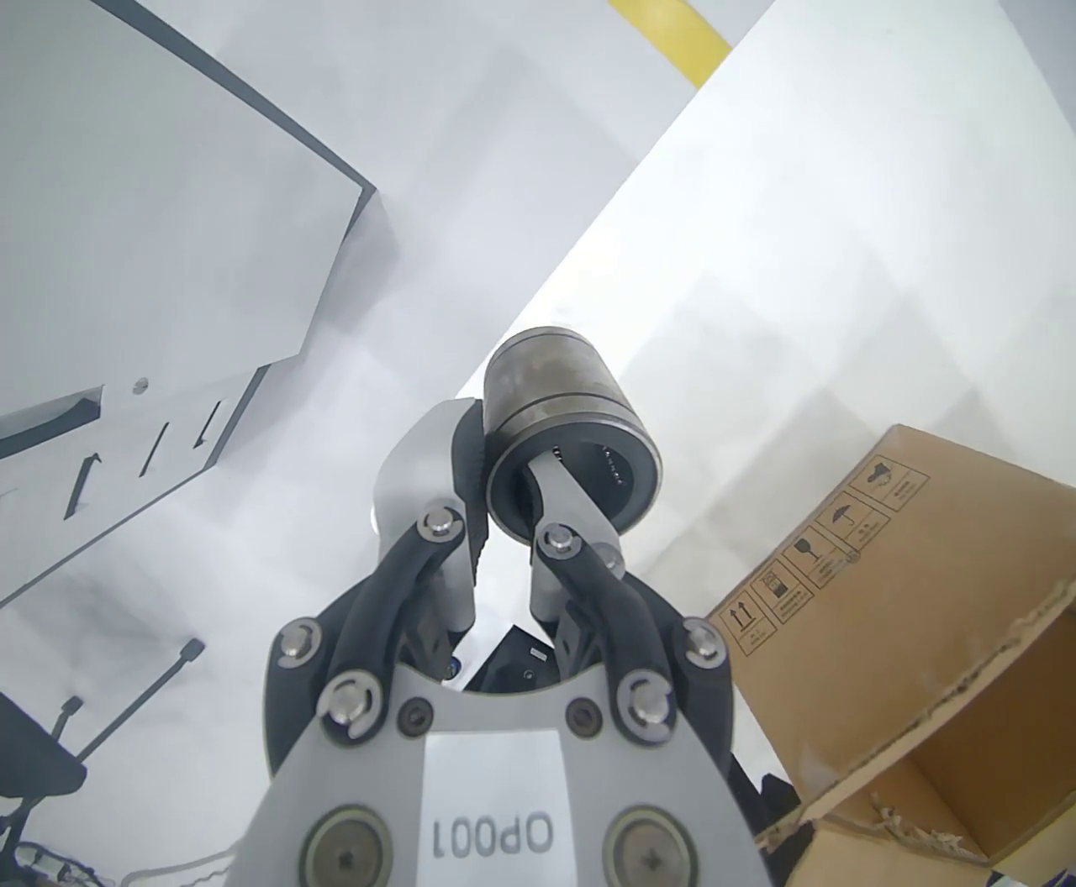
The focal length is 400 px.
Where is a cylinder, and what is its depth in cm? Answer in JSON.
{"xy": [555, 396], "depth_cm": 12.3}
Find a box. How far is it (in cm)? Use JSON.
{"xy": [902, 645], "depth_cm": 22.2}
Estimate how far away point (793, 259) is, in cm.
26.4
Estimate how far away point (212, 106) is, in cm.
33.3
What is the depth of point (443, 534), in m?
0.088
